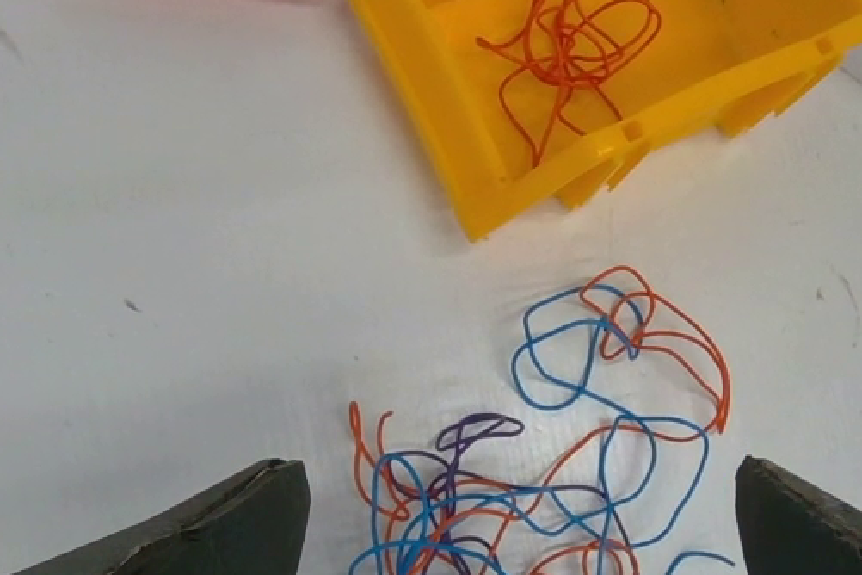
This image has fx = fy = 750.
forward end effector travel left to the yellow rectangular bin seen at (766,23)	25.2 centimeters
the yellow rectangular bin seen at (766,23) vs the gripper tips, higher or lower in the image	higher
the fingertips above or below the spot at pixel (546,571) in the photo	above
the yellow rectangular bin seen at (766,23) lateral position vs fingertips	right: 10.6 centimeters
